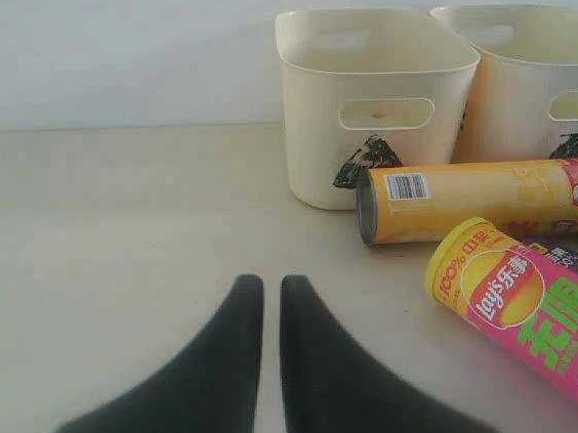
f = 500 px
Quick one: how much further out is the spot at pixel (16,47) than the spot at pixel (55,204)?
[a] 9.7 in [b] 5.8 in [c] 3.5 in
c
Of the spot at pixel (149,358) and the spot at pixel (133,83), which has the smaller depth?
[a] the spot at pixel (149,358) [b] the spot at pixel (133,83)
a
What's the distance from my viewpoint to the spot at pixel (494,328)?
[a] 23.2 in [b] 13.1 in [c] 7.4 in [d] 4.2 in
b
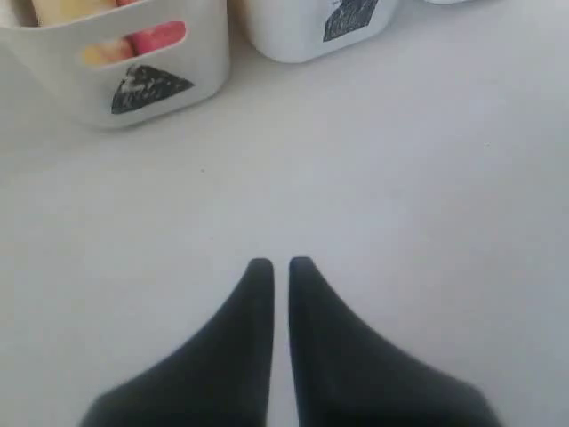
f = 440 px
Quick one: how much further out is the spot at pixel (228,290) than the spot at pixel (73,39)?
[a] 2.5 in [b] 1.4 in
a
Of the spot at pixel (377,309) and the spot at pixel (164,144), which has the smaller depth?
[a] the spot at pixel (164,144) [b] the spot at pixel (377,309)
b
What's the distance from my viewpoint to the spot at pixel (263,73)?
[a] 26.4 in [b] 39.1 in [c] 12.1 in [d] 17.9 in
d
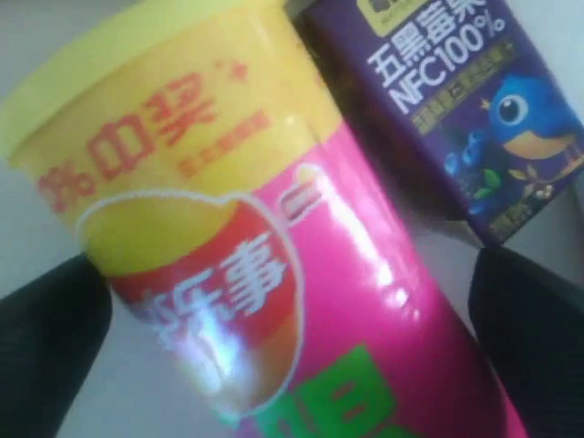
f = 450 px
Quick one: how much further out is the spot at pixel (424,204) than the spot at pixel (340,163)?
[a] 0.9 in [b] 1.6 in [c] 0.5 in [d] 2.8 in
d
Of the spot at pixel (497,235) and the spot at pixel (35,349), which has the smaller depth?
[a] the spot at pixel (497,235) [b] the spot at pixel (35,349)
b
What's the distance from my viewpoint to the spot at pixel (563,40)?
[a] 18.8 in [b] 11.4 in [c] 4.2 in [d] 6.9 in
d
